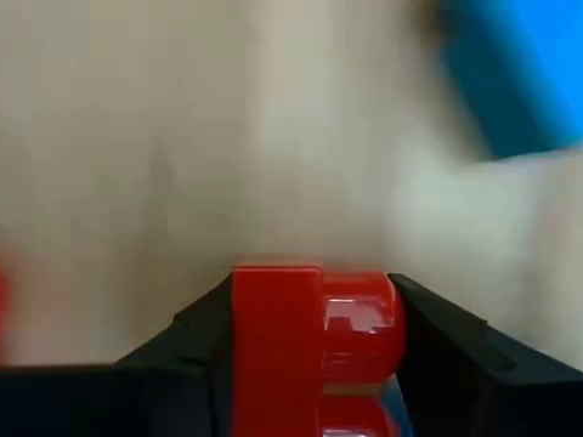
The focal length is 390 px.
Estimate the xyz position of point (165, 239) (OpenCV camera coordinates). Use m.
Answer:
(-0.038, 0.006, 0.117)

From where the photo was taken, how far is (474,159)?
0.392 ft

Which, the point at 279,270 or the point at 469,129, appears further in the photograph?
the point at 469,129

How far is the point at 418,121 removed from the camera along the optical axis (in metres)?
0.12

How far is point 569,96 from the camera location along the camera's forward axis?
8.7 centimetres

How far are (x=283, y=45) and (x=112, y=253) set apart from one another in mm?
81

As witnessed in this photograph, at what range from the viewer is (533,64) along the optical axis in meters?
0.09

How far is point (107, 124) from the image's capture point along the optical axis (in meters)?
0.12

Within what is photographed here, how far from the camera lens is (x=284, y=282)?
3.02 inches

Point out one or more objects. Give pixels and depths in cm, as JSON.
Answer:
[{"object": "red block", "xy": [315, 334], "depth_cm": 7.7}]

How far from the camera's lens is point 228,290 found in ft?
0.28

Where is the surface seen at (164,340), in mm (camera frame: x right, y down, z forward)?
(-22, 21, 66)

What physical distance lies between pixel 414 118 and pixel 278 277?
0.234 ft

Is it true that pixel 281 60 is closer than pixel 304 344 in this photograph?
No

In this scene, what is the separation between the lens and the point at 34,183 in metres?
0.12

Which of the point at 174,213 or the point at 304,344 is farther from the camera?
the point at 174,213

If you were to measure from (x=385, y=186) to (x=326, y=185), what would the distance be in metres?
0.02
